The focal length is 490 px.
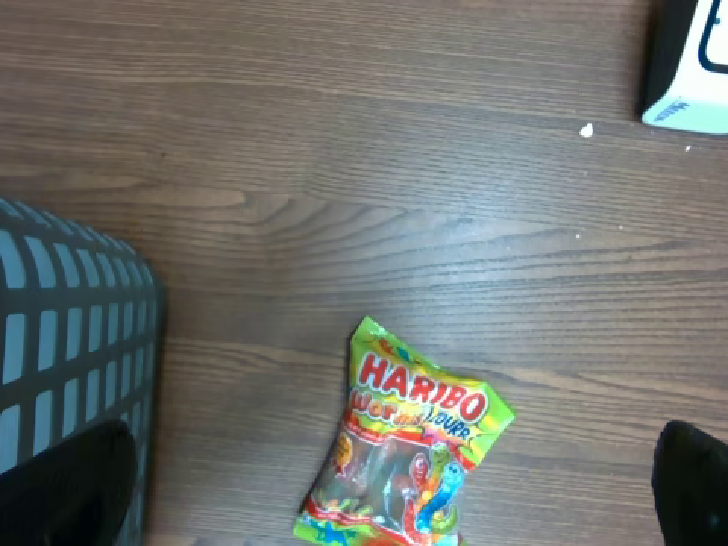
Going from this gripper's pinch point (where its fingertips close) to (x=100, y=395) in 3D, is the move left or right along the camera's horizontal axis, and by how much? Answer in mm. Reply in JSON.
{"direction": "left", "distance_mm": 148}

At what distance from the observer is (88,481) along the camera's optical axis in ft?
0.269

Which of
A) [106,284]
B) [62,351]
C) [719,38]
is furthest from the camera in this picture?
[719,38]

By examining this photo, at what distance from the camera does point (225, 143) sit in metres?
0.410

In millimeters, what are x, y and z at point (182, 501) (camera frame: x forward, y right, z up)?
(411, -149, -188)

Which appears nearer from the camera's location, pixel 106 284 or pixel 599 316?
pixel 106 284

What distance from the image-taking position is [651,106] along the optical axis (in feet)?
1.246

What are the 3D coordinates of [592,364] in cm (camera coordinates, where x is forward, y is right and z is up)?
(40.5, 19.3, -7.7)

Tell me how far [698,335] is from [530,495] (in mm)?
198

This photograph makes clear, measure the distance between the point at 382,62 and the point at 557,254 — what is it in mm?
216

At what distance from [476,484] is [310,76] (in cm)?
36.7

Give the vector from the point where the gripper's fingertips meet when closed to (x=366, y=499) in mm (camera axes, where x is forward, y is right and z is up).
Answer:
(277, -2, -138)

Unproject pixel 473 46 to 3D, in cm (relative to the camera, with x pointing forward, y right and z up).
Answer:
(40.6, 9.2, 18.9)

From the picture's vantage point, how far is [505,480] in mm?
406

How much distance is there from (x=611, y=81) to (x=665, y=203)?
11.3 centimetres

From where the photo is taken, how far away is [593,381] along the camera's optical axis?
0.405m

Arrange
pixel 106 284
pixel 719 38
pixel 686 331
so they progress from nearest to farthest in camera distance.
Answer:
pixel 106 284 → pixel 719 38 → pixel 686 331

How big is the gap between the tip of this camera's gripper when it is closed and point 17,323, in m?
0.170

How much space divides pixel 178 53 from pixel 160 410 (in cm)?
29.3

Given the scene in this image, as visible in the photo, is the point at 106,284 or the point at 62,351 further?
the point at 106,284

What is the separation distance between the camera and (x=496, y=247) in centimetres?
40.6

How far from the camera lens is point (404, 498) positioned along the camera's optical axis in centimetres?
36.7

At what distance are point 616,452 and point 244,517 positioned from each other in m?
0.317

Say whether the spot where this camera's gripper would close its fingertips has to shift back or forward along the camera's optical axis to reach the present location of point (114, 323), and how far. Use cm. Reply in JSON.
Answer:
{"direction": "forward", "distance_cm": 19.4}

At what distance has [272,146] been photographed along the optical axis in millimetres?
409

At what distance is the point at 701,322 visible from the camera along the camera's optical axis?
0.403 meters

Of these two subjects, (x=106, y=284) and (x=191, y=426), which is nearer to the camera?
(x=106, y=284)
